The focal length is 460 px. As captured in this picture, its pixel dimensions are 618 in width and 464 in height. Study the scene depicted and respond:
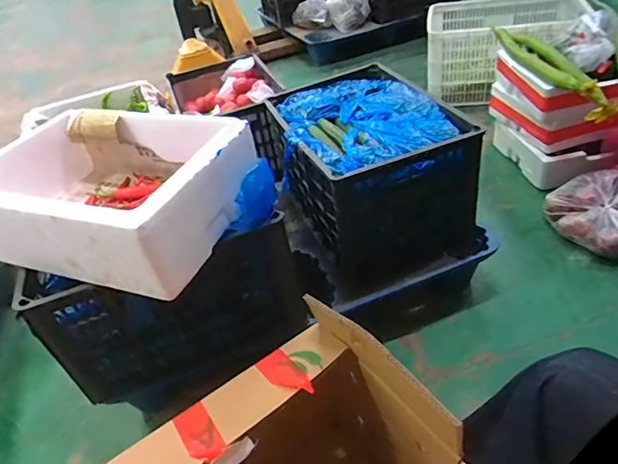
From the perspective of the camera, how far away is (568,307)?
3.662ft

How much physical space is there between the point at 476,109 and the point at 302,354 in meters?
1.65

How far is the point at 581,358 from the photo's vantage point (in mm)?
504

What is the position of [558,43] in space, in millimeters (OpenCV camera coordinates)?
(729, -551, 1342)

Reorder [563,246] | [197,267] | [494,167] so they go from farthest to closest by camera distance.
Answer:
[494,167]
[563,246]
[197,267]

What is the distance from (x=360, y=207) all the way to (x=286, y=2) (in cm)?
215.4

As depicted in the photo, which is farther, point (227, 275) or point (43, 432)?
point (43, 432)

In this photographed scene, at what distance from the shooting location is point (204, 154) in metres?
0.72

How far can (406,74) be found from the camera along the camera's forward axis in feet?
7.70

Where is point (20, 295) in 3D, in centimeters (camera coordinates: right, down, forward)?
(-47.8, 10.5, 75.6)

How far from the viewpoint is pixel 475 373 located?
985mm

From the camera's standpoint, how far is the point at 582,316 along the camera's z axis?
110.2 cm

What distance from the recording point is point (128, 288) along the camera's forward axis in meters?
0.71

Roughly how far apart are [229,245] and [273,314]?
254 mm

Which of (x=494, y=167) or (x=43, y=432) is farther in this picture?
(x=494, y=167)

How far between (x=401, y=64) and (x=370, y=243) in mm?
1598

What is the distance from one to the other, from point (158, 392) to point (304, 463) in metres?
0.35

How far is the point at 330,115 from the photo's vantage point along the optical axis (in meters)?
1.15

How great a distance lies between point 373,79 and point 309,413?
0.87 metres

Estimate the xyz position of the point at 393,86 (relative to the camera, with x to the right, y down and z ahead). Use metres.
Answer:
(0.213, -0.369, 1.167)

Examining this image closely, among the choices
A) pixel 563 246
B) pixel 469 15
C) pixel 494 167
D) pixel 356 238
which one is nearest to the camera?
pixel 356 238

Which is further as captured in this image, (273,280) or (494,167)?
(494,167)

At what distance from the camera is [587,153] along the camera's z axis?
1.41 m
